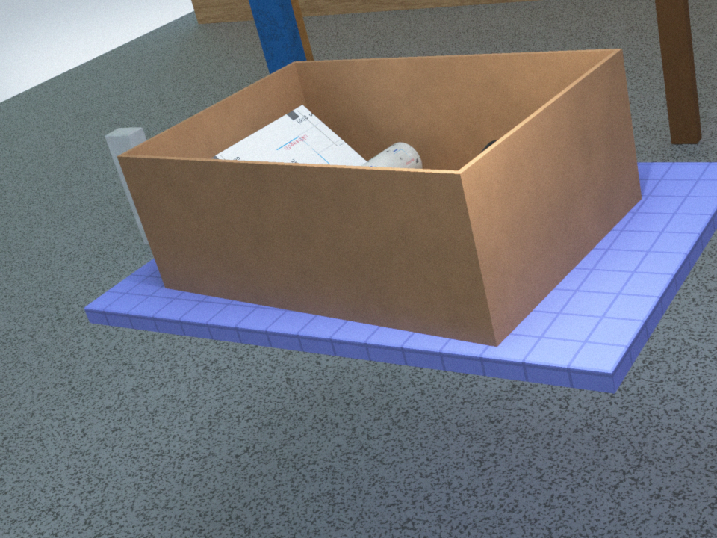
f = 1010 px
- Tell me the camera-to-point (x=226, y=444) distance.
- The depth of point (x=226, y=444) is 7.4 feet.
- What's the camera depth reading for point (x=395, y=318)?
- The estimated depth of point (x=395, y=318) from the camera is 4.1 feet.
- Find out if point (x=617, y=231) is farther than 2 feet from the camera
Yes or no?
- Yes.
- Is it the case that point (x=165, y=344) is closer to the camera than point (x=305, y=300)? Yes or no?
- No.
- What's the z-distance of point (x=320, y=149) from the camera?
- The camera sees point (x=320, y=149) at a depth of 5.2 feet.
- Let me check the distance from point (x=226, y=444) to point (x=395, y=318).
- A string stretched from point (x=226, y=444) to point (x=395, y=318) would measure 3.6 feet.
